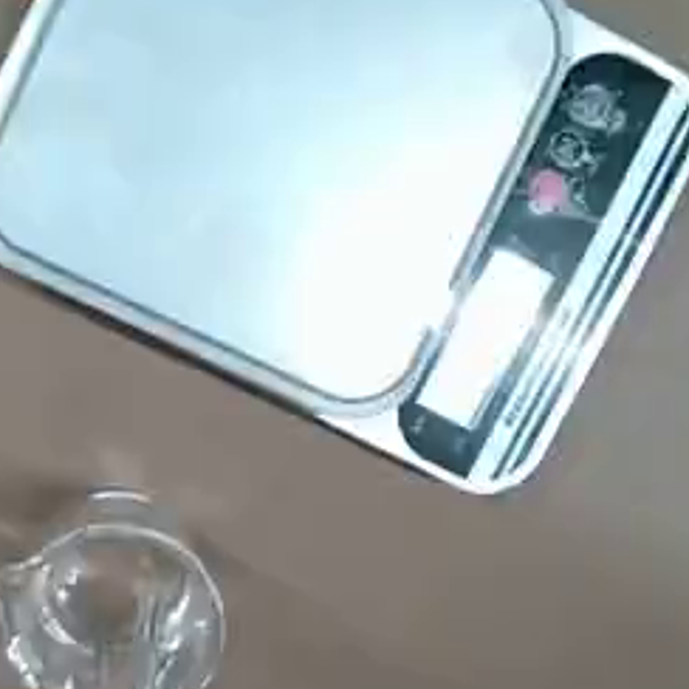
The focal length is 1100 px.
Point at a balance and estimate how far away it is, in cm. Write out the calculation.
Position in the image: (269, 216)
Edges: (36, 1), (624, 295)
Size in the image = √((624 - 36)² + (295 - 1)²) = 657 px
Real size ≈ 20.1 cm
Distance = focal length × real size / size in the image = 1100 × 20.1 / 657 = 33.7 cm
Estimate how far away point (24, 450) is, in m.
0.361
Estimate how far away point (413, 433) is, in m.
0.347
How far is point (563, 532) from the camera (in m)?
0.373
